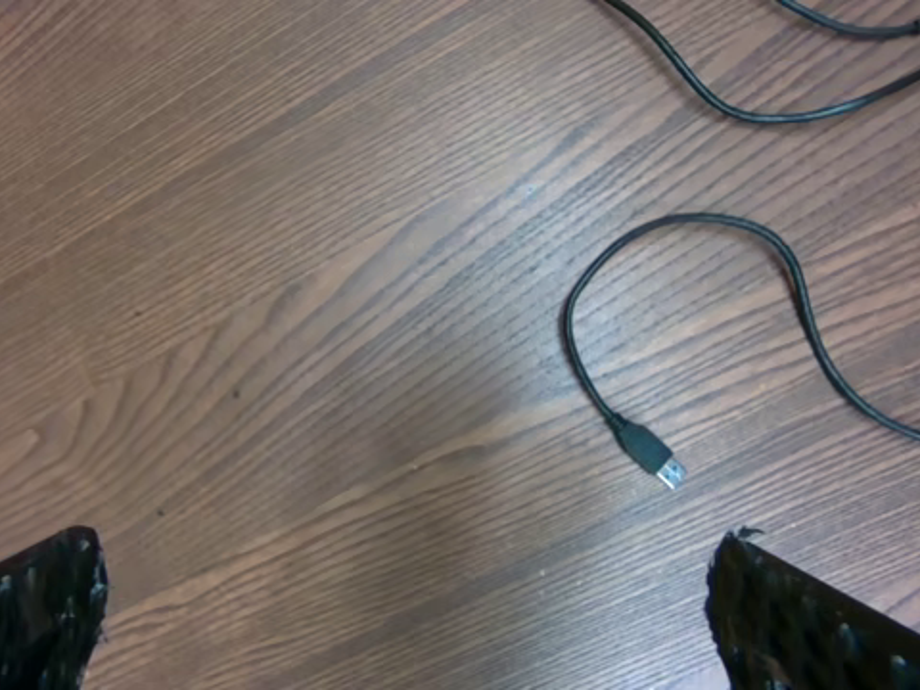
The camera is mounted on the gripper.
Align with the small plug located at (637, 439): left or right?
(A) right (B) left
(A)
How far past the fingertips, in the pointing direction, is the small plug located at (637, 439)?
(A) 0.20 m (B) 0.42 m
(A)
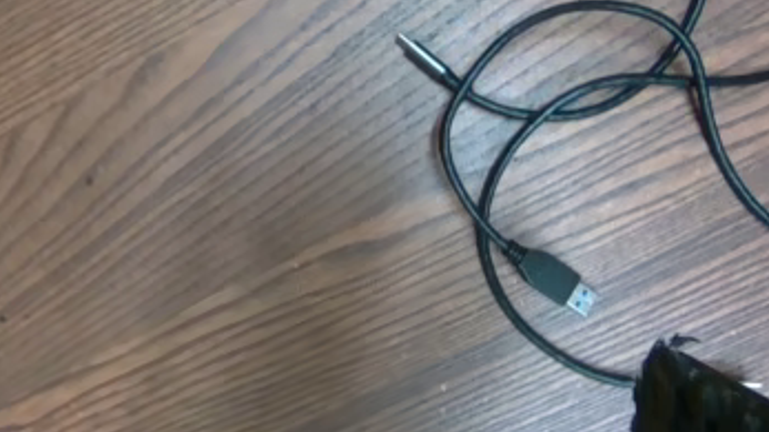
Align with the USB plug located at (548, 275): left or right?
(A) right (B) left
(A)
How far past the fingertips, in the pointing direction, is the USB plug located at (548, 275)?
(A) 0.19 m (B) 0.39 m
(A)
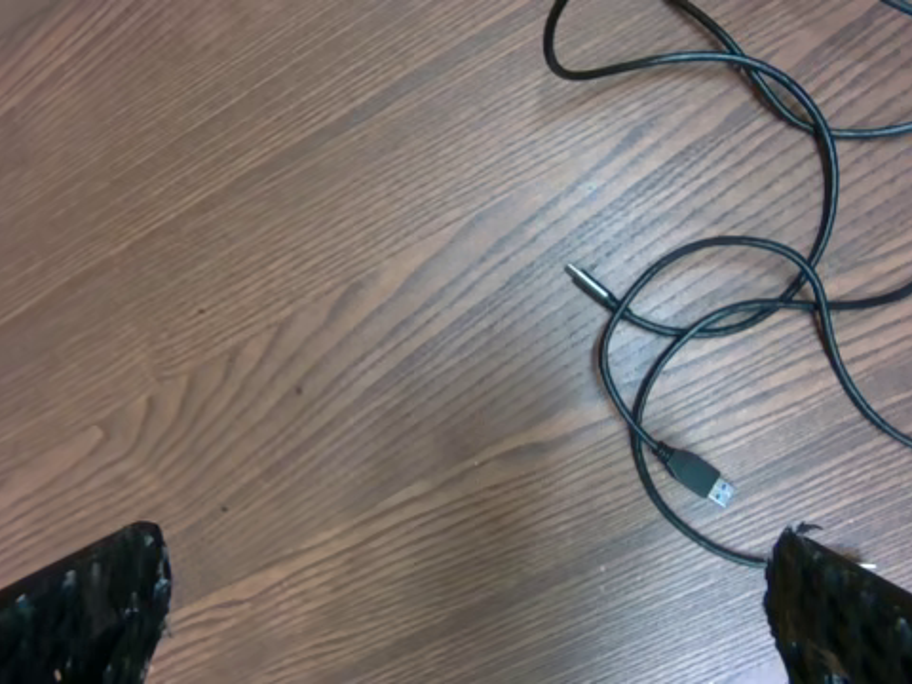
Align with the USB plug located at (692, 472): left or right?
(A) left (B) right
(B)
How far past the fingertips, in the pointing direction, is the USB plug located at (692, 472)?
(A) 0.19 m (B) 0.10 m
(A)
